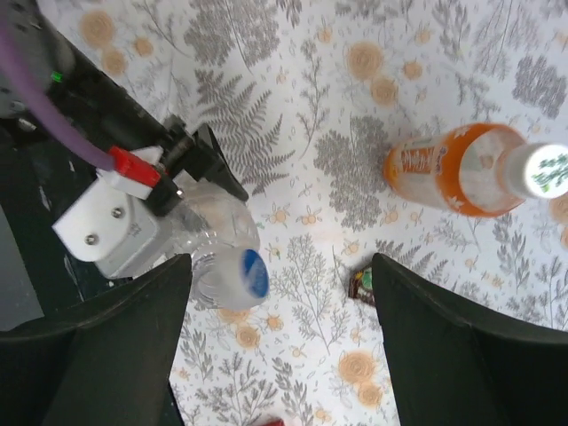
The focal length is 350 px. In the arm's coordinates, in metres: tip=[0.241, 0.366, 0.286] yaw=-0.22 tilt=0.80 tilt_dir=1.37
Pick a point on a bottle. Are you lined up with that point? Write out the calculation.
Bottle: at (477, 170)
Going straight down, the gripper lands at: (288, 216)
Error right in the image: about 0.121 m
Error up in the image: about 0.044 m
Image right, in the arm's axes = (cos(yaw), sin(yaw)) = (cos(-0.22), sin(-0.22)) = (0.976, -0.218)
Image up, in the arm's axes = (-sin(yaw), cos(yaw)) = (0.218, 0.976)
Move = error right * image right + error up * image up = 0.121 * (0.976, -0.218) + 0.044 * (0.218, 0.976) = (0.128, 0.017) m
New position = tip + move = (0.241, 0.366) + (0.128, 0.017) = (0.369, 0.383) m
Length of the move = sqrt(0.128^2 + 0.017^2) = 0.129 m
Lined up (within 0.02 m)? 0.129 >= 0.02, so no
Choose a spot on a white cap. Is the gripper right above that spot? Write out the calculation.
White cap: at (535, 173)
Going straight down, the gripper lands at: (288, 216)
Error right in the image: about 0.132 m
Error up in the image: about 0.040 m
Image right, in the arm's axes = (cos(yaw), sin(yaw)) = (cos(-0.22), sin(-0.22)) = (0.976, -0.218)
Image up, in the arm's axes = (-sin(yaw), cos(yaw)) = (0.218, 0.976)
Move = error right * image right + error up * image up = 0.132 * (0.976, -0.218) + 0.040 * (0.218, 0.976) = (0.138, 0.010) m
New position = tip + move = (0.241, 0.366) + (0.138, 0.010) = (0.379, 0.376) m
Length of the move = sqrt(0.138^2 + 0.010^2) = 0.138 m
Lined up (within 0.02 m)? 0.138 >= 0.02, so no
